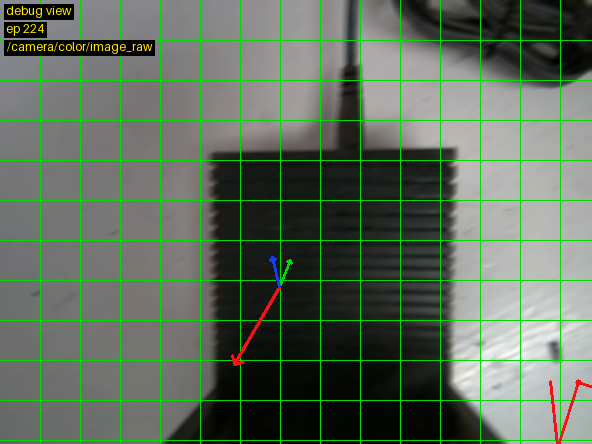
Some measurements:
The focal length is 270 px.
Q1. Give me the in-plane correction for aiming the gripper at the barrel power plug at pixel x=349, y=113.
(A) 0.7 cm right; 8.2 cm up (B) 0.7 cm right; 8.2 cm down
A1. (A) 0.7 cm right; 8.2 cm up

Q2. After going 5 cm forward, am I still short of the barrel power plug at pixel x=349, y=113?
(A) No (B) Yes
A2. (A) No

